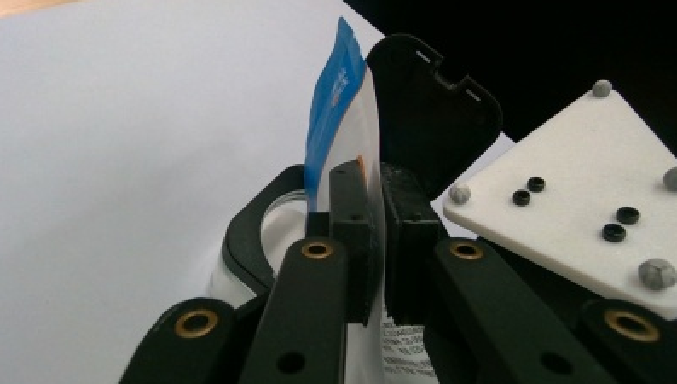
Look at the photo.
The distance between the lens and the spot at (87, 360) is 0.189 m.
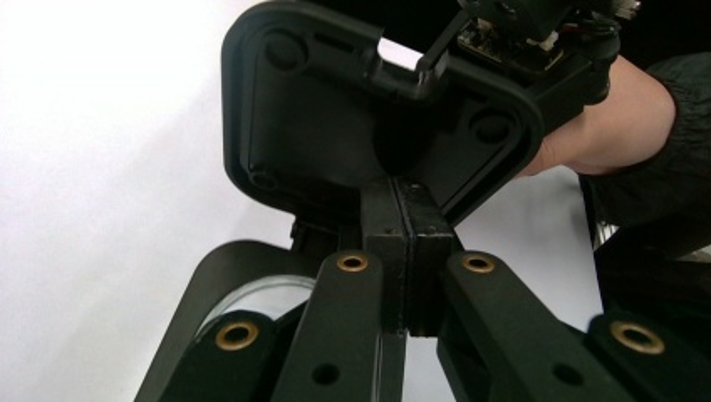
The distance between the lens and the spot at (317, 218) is 0.117 m.
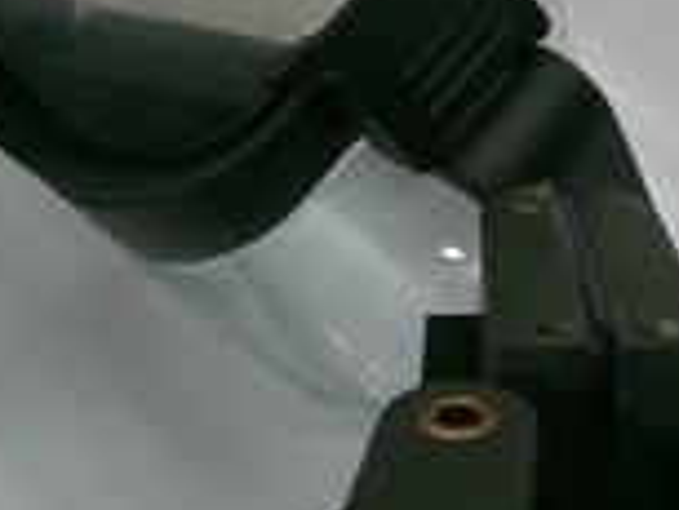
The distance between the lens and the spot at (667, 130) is 0.180 m.
